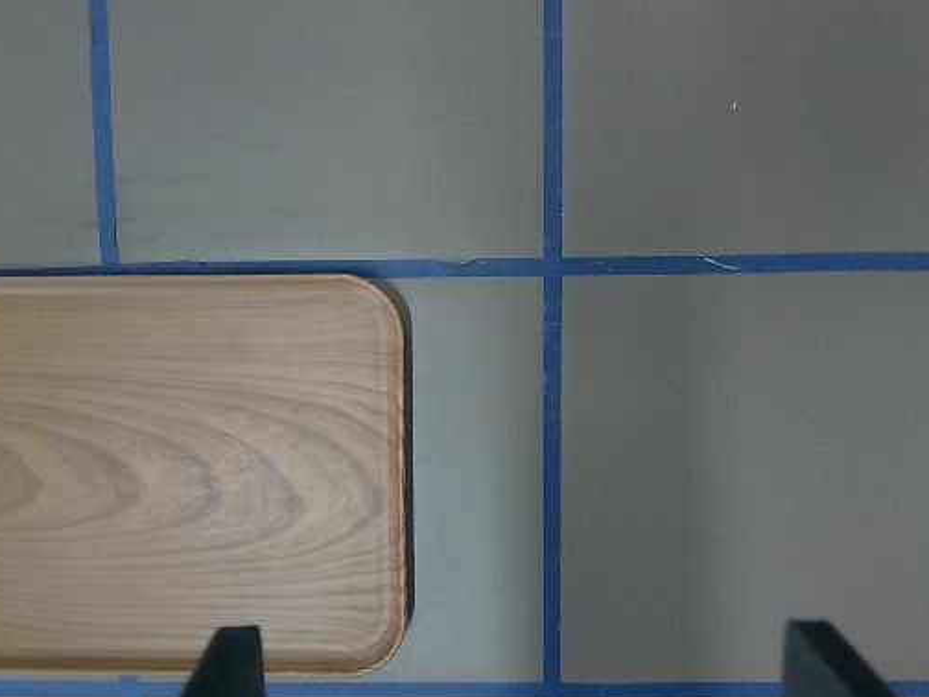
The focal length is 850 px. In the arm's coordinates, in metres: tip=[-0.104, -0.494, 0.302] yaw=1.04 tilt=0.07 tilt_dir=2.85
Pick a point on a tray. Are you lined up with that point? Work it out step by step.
Tray: at (111, 469)
Where the gripper would land: (488, 418)
Gap right in the image ≈ -0.213 m
Gap up in the image ≈ -0.024 m
Image right, in the arm's axes = (cos(yaw), sin(yaw)) = (cos(1.04), sin(1.04)) = (0.506, 0.862)
Image up, in the arm's axes = (-sin(yaw), cos(yaw)) = (-0.862, 0.506)
Move = gap right × image right + gap up × image up = -0.213 × (0.506, 0.862) + (-0.024) × (-0.862, 0.506) = (-0.087, -0.196) m
Goal = tip + move = (-0.104, -0.494) + (-0.087, -0.196) = (-0.191, -0.690) m
Distance to move = √((-0.087)² + (-0.196)²) = 0.214 m
Lined up (within 0.02 m)? 0.214 ≥ 0.02, so no
